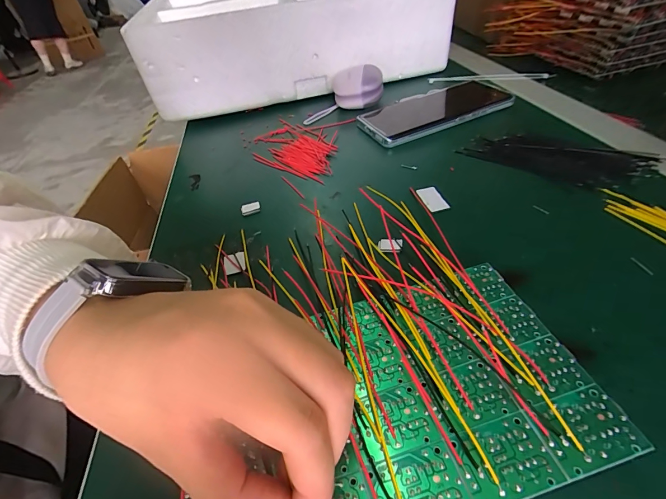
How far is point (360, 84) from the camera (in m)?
0.385
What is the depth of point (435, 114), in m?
0.359
